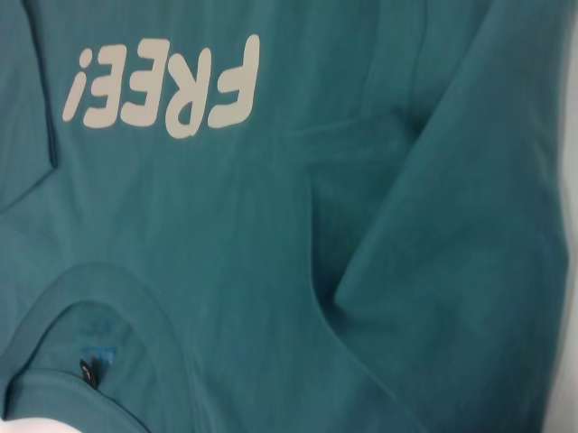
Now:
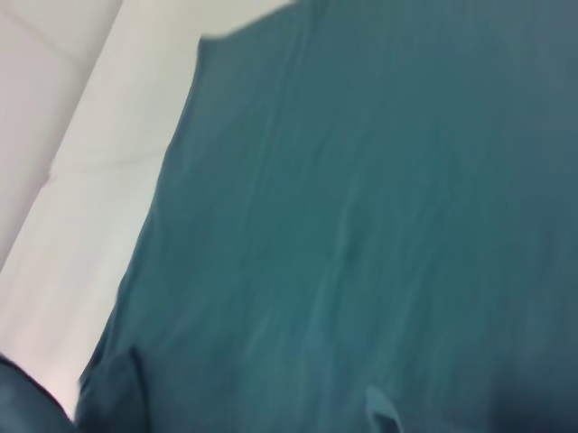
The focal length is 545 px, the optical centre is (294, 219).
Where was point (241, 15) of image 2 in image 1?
out of view
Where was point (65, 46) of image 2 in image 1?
out of view
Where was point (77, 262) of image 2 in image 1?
out of view
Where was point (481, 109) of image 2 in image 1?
out of view
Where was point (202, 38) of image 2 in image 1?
out of view
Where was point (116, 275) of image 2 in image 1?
out of view
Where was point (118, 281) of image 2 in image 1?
out of view
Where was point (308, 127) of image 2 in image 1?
out of view
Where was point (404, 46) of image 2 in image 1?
out of view
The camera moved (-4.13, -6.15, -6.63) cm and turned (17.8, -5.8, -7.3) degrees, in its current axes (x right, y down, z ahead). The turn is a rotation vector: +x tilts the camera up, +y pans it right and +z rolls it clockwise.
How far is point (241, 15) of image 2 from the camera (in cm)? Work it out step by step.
In image 1: out of view, so can't triangulate
Estimated depth ≈ 68.7 cm
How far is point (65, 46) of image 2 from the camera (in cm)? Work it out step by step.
In image 1: out of view, so can't triangulate
Estimated depth ≈ 92.6 cm
